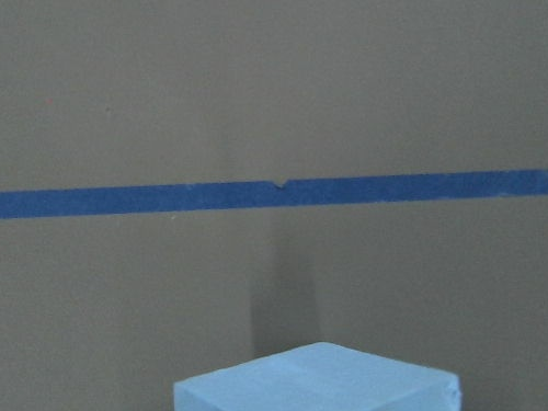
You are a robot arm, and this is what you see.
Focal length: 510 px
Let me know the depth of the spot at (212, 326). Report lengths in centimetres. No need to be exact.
19cm.
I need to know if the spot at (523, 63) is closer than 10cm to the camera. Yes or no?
No.
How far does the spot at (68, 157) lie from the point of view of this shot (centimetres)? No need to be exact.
19cm.
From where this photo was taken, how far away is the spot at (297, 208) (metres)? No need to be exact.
0.19m.
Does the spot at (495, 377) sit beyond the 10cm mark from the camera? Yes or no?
Yes.
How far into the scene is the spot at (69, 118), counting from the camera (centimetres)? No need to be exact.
19cm.
